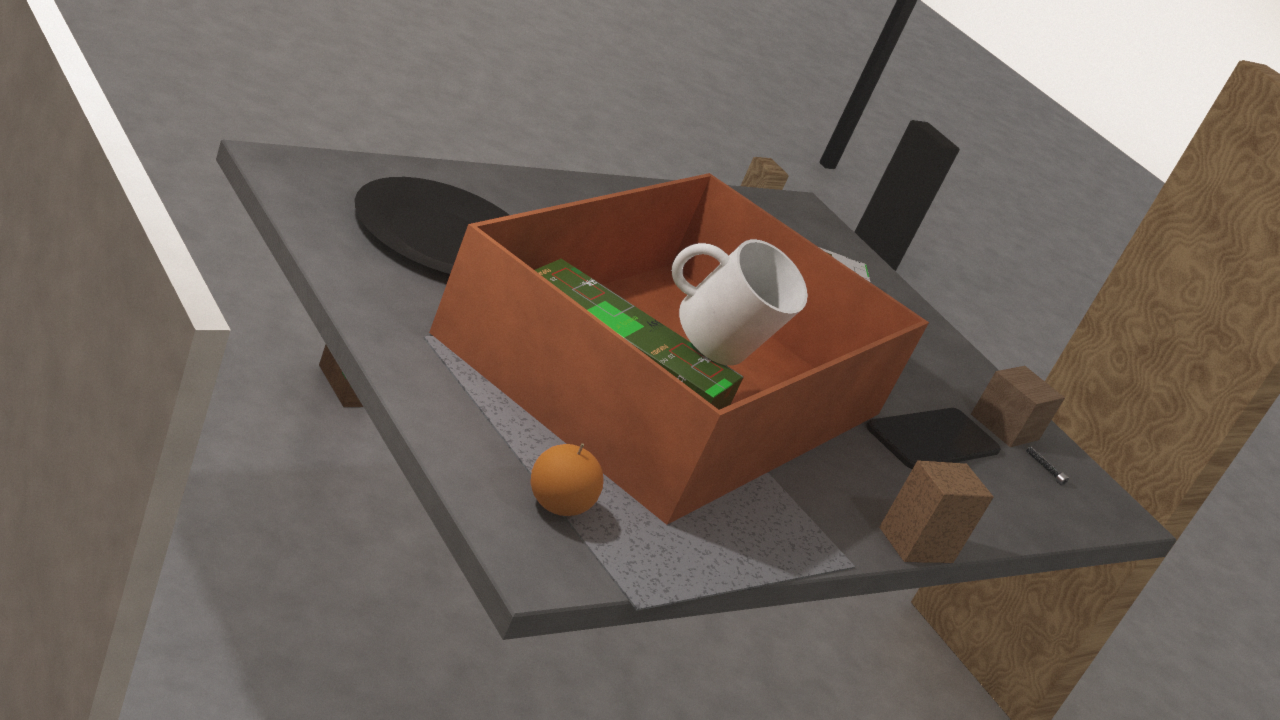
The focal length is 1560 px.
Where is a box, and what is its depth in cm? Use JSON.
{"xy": [935, 512], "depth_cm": 140.5}
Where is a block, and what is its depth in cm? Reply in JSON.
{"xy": [1017, 406], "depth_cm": 169.7}
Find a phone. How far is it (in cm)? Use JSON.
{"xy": [933, 437], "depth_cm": 164.3}
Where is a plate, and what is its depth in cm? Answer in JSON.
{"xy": [422, 217], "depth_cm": 163.6}
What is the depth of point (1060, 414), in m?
2.713
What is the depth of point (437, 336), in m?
1.448
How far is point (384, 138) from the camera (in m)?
3.841
